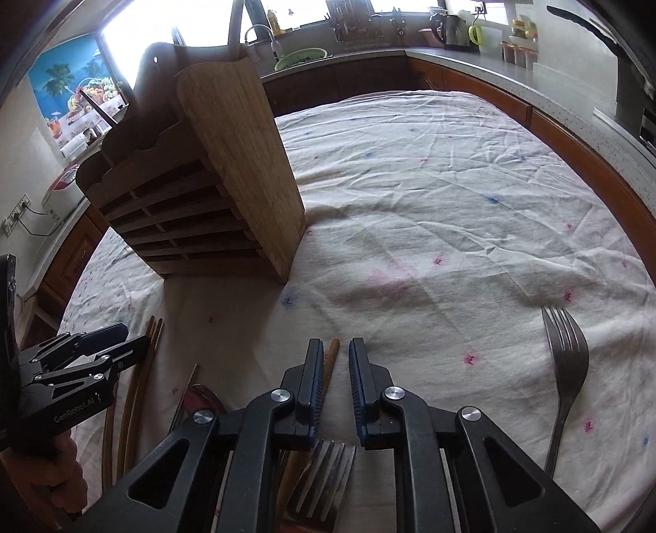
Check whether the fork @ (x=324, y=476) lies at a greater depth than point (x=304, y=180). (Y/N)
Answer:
N
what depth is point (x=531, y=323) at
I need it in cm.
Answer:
Approximately 10.7 cm
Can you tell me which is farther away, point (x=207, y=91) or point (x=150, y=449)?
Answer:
Point (x=150, y=449)
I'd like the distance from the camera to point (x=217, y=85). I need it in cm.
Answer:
Approximately 8.0 cm
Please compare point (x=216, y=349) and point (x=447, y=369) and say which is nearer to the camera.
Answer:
Point (x=447, y=369)
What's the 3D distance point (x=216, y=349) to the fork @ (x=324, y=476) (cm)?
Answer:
Approximately 10.0 cm
